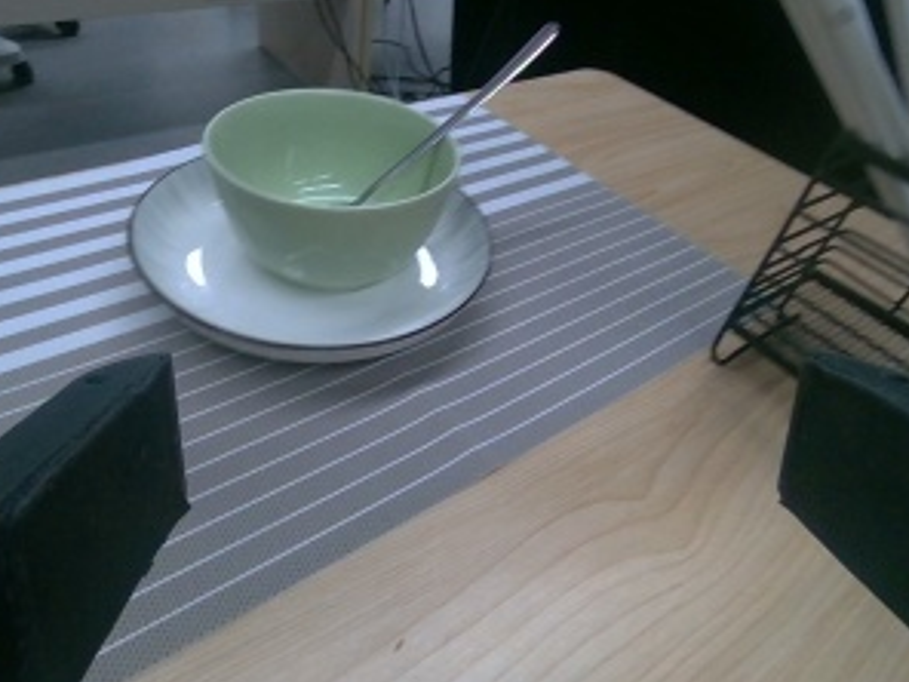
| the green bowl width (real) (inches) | 4.2 |
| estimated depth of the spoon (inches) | 12.7 |
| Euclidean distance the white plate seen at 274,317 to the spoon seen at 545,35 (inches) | 7.5 |
